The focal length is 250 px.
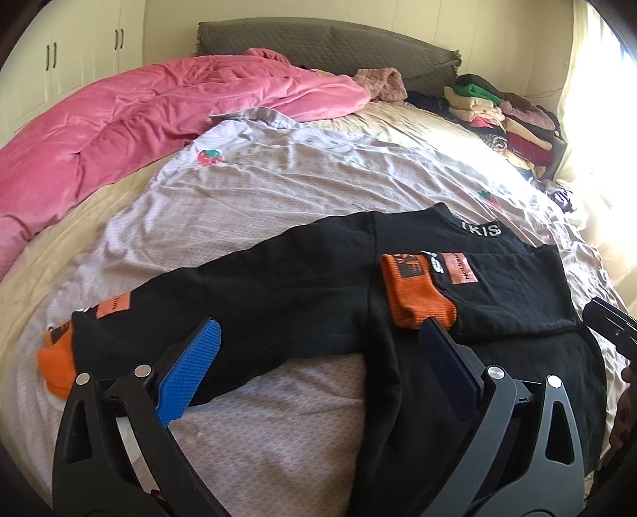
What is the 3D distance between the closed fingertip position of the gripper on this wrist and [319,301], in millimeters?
59

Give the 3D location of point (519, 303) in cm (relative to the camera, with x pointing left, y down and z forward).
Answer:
(-24.9, 6.1, 22.3)

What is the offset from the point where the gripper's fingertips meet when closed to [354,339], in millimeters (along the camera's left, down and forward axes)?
(-27, 29, 43)

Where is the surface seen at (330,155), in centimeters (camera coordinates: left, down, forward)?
(-2.2, -17.1, 40.3)

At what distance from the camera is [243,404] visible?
0.137 m

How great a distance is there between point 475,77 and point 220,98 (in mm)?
1749

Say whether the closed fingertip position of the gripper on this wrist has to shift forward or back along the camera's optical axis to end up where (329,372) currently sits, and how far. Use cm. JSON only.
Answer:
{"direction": "forward", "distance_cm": 3.6}

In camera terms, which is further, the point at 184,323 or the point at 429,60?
the point at 429,60

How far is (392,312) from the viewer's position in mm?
201

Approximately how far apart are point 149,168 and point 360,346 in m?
0.523

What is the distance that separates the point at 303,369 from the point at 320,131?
525 millimetres

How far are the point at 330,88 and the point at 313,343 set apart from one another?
0.910 m

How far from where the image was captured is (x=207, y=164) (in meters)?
0.389

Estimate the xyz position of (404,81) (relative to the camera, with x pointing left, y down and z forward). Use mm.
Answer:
(-670, -1331, 1468)

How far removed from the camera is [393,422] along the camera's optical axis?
0.124 metres

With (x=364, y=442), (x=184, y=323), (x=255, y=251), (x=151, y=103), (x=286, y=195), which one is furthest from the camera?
(x=151, y=103)

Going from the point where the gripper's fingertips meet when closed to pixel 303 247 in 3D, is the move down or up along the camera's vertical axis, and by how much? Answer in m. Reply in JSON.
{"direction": "up", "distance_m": 0.041}

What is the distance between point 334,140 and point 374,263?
0.369 meters

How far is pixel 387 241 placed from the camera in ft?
0.864

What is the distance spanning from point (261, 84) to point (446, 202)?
1.978 feet

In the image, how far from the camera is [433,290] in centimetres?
21.4

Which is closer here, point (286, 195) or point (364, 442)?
point (364, 442)

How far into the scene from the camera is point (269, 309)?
0.189 metres

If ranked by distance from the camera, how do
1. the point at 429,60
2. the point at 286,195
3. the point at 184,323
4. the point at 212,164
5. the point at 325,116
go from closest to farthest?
the point at 184,323 < the point at 286,195 < the point at 212,164 < the point at 325,116 < the point at 429,60

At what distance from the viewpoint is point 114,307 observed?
16.6 cm

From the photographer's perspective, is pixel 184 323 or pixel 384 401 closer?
pixel 384 401

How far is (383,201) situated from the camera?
1.117 feet
